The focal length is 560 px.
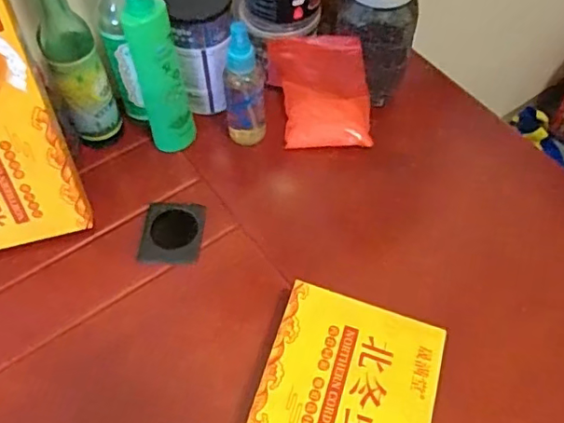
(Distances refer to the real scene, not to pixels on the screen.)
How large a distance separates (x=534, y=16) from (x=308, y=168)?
3.537 feet

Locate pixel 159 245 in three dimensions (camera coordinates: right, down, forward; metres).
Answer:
(-0.117, 0.033, 0.541)

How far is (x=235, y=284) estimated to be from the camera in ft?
1.71

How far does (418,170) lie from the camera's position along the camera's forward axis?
618 mm

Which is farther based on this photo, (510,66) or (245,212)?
(510,66)

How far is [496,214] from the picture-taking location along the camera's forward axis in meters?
0.58

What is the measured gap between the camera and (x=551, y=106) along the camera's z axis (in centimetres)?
149.9

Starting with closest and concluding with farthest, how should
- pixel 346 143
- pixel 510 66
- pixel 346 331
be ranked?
pixel 346 331, pixel 346 143, pixel 510 66

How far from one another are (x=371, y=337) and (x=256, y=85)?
265mm

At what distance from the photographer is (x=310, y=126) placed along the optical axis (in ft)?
1.97

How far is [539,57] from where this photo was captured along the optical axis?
57.32 inches

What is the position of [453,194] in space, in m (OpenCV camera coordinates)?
(0.184, -0.019, 0.601)

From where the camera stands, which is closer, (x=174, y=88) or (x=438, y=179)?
(x=174, y=88)

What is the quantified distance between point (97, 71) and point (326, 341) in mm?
328

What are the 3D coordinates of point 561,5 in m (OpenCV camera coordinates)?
(0.689, -0.509, 1.371)

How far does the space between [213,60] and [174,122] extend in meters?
0.07

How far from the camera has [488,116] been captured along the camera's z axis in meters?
0.62

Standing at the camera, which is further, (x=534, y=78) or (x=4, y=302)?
(x=534, y=78)

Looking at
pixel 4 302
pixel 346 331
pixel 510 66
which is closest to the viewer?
pixel 346 331

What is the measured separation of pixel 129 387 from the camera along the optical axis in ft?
1.55

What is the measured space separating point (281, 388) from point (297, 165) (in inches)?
10.66

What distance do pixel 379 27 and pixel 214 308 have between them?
317 millimetres

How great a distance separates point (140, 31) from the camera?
0.48 meters
